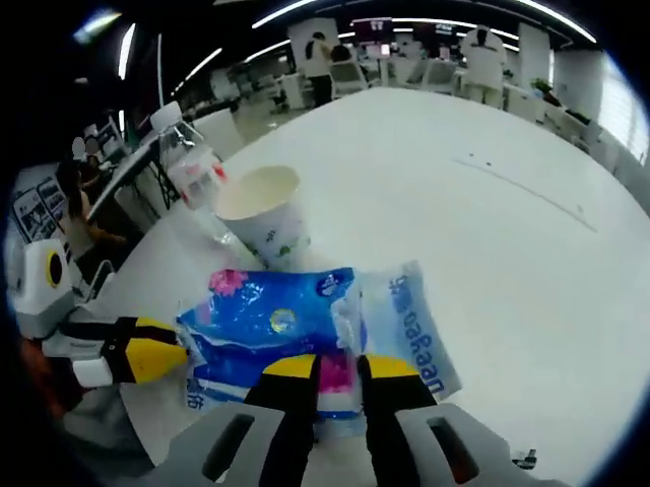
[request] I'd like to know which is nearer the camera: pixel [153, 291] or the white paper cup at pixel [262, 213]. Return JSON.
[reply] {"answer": "white paper cup at pixel [262, 213]"}
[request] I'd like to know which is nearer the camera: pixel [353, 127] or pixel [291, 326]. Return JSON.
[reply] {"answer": "pixel [291, 326]"}
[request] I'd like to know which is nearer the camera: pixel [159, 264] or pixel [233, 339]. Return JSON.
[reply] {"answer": "pixel [233, 339]"}
